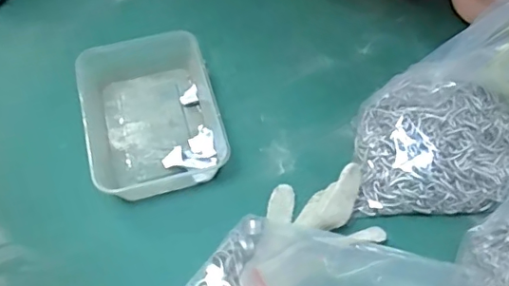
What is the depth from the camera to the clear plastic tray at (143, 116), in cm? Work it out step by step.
Edges: (135, 38), (167, 193)
Real size across the line of sight ≈ 19.0 cm
Size in the image = √((167 - 135)² + (193 - 38)²) = 158 px
Focal length ≈ 550 px
Distance = focal length · real size / size in the image = 550 · 19.0 / 158 = 66.1 cm
